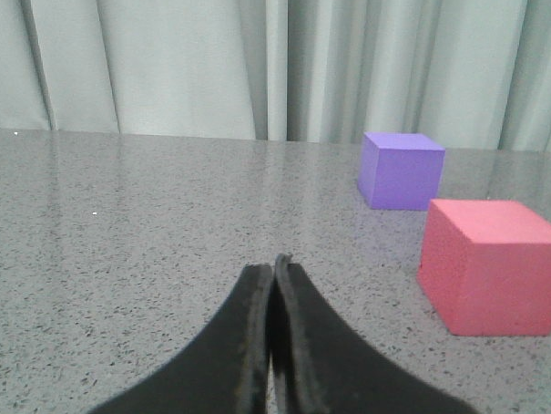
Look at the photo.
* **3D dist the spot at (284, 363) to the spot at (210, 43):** 574 mm.
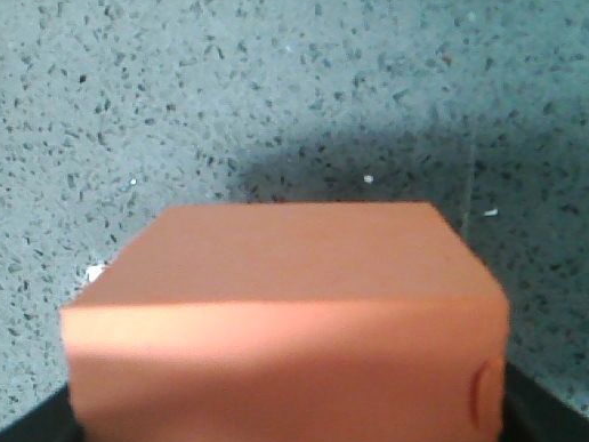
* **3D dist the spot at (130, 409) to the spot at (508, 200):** 111 mm.
